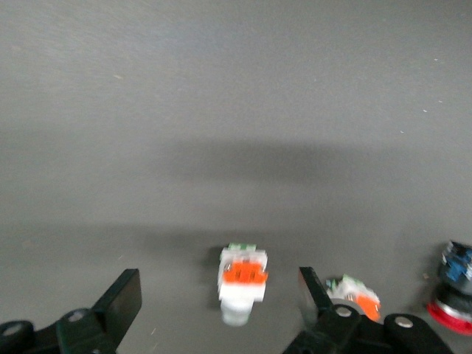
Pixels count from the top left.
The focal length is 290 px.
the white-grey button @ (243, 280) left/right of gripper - right
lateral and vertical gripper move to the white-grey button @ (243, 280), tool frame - 0.014 m right, then 0.022 m down
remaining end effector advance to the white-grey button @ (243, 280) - 0.058 m
